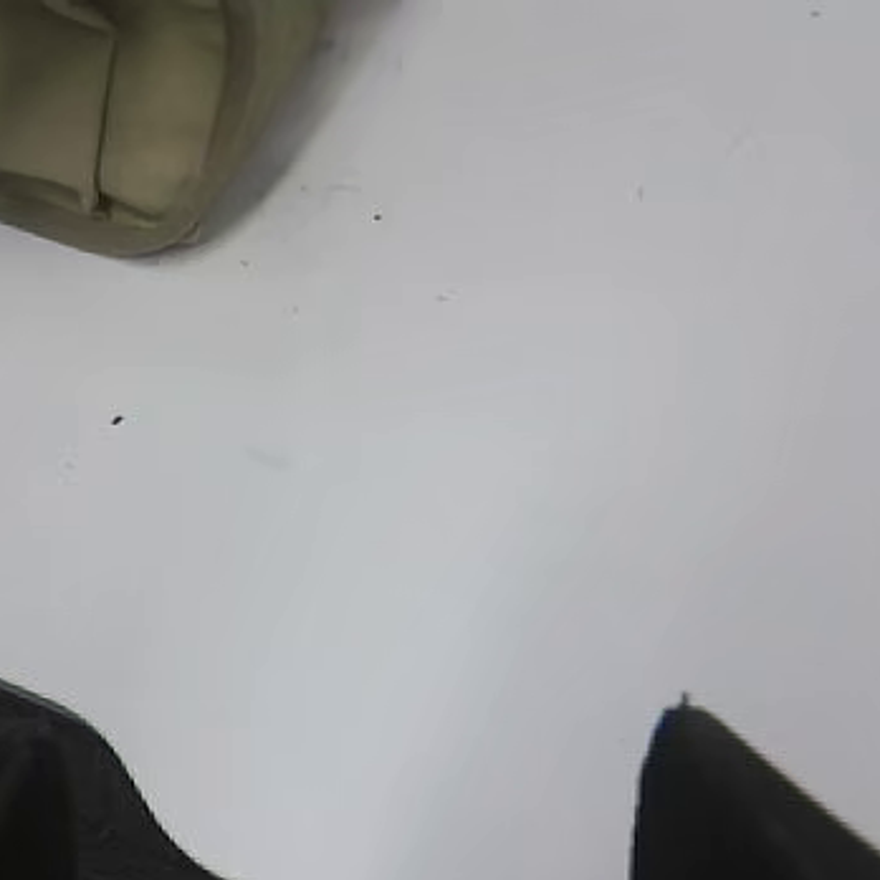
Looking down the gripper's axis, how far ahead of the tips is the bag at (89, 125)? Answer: Depth-wise, along the approach, the bag at (89, 125) lies in front of the fingers by 0.280m.
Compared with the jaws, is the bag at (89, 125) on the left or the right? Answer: With respect to the fingers, the bag at (89, 125) is located on the left.
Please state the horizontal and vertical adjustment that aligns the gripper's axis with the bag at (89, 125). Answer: To center the bag at (89, 125) on the tool axis, the gripper moves 0.071m left and 0.039m up.
